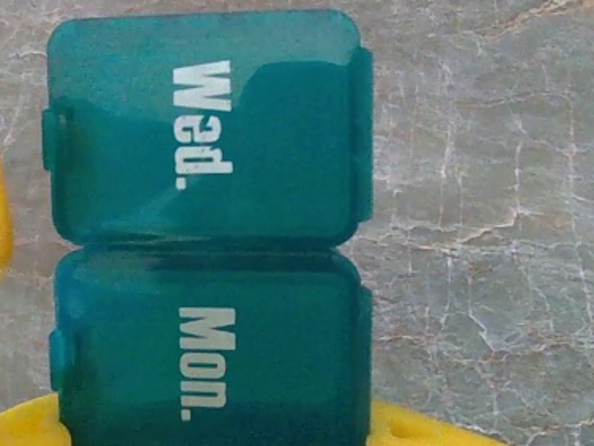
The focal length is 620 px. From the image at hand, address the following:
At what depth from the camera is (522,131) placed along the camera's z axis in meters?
0.20

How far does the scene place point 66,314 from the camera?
7.5cm

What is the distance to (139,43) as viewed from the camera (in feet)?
0.23

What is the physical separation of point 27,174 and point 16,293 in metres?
0.06

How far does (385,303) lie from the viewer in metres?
0.20

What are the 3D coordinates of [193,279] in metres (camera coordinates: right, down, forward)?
(-0.013, 0.007, 0.074)

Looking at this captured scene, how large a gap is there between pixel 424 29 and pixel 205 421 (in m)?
0.17

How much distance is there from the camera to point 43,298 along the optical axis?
0.26 meters

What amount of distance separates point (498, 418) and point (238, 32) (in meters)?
0.15

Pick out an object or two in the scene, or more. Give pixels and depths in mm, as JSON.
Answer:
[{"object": "teal pill box", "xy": [207, 282], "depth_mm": 74}]

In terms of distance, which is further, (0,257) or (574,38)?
(574,38)

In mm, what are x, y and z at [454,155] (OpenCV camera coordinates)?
(50, -22, 202)

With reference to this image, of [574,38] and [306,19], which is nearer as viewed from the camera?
[306,19]

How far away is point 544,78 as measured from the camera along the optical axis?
0.20 m

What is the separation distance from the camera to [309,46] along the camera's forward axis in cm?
7.1

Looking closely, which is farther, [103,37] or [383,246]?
[383,246]

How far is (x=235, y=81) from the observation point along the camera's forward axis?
0.235 feet

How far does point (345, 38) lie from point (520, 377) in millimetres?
144
